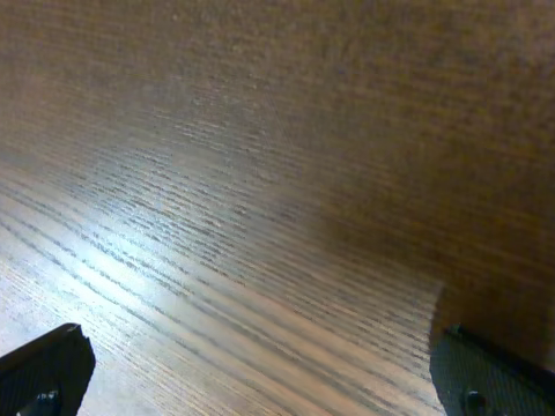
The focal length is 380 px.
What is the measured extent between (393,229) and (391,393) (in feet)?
0.154

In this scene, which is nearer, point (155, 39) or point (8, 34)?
point (155, 39)

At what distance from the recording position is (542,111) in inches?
3.08

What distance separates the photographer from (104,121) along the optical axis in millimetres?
131

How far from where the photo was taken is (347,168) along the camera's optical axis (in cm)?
9.8

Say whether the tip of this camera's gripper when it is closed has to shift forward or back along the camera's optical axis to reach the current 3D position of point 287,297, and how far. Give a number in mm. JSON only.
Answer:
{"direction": "forward", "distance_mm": 18}

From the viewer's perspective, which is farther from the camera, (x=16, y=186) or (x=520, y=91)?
(x=16, y=186)

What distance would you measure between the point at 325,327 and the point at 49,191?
0.412 feet

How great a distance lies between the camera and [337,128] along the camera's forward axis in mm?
97

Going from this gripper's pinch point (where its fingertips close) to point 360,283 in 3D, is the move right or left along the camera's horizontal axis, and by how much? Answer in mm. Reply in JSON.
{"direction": "right", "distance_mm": 27}

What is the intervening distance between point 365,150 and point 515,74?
34 millimetres

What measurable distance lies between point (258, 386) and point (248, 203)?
0.062 m

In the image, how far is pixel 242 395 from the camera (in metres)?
0.129

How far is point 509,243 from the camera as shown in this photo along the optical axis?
8.5 centimetres

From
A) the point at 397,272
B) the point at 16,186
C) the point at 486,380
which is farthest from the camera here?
the point at 16,186

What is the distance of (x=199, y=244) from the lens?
0.124 m

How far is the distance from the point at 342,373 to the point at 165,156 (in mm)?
87

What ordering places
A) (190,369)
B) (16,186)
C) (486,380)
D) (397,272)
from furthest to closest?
(16,186), (190,369), (397,272), (486,380)

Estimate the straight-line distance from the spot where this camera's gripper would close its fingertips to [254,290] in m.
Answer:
0.025

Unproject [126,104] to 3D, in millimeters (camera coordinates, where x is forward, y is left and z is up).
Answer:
(125, 51, 35)

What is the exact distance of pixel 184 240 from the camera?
0.126 metres

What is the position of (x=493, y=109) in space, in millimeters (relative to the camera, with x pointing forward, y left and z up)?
(82, -46, 21)

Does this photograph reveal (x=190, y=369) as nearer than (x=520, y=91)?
No

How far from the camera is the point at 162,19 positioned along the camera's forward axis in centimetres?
11.3

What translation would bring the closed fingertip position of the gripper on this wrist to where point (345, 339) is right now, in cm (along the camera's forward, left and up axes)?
(1.3, -2.3, -0.3)

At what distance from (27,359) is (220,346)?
0.068m

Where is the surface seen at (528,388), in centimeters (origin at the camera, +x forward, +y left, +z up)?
(6.6, -4.3, -3.1)
